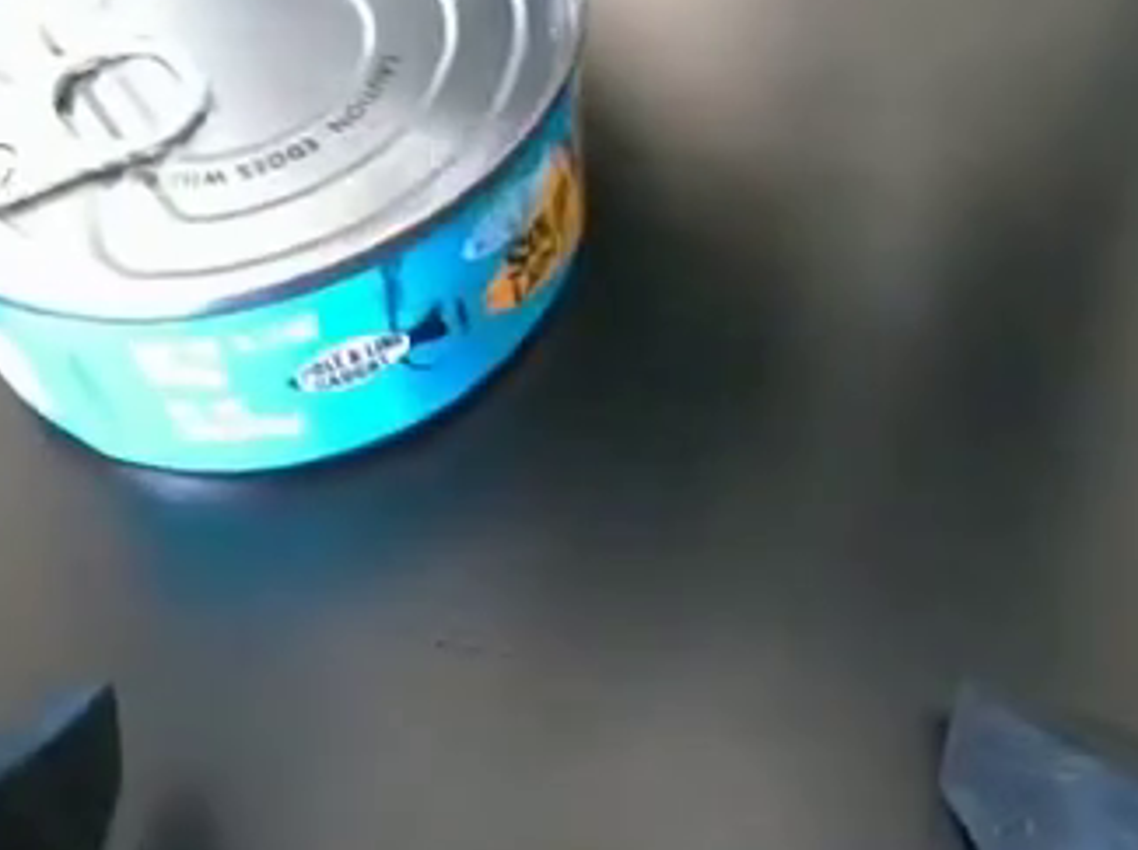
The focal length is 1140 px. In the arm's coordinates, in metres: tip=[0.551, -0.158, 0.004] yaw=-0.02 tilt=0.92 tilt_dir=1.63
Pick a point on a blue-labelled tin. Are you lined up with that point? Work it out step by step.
Blue-labelled tin: at (243, 187)
Going straight down, the gripper lands at: (545, 730)
Offset right in the picture ≈ -0.026 m
Offset up in the picture ≈ 0.043 m
Picture right, in the arm's axes = (cos(yaw), sin(yaw)) = (cos(-0.02), sin(-0.02)) = (1.000, -0.020)
Picture up, in the arm's axes = (-sin(yaw), cos(yaw)) = (0.020, 1.000)
Move = offset right × picture right + offset up × picture up = -0.026 × (1.000, -0.020) + 0.043 × (0.020, 1.000) = (-0.025, 0.044) m
Target = tip + move = (0.551, -0.158) + (-0.025, 0.044) = (0.526, -0.114) m
Distance to move = √((-0.025)² + 0.044²) = 0.051 m
Lined up (within 0.02 m)? 0.051 ≥ 0.02, so no
